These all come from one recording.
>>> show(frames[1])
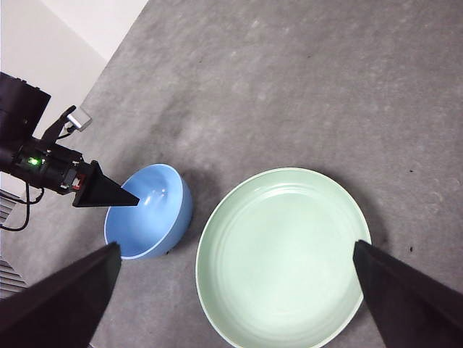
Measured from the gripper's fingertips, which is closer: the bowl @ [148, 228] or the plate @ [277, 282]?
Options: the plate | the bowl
the plate
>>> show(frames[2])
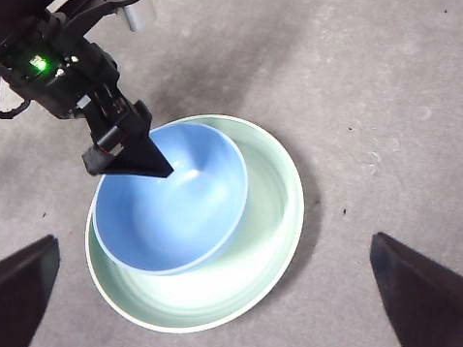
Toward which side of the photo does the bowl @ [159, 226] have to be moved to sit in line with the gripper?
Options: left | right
right
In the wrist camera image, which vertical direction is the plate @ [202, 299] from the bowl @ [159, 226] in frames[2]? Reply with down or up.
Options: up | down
down
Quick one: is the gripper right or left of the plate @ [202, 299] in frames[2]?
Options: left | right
right
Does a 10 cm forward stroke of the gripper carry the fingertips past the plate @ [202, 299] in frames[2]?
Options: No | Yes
No
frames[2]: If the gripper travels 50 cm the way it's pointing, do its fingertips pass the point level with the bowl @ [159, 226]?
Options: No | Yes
Yes
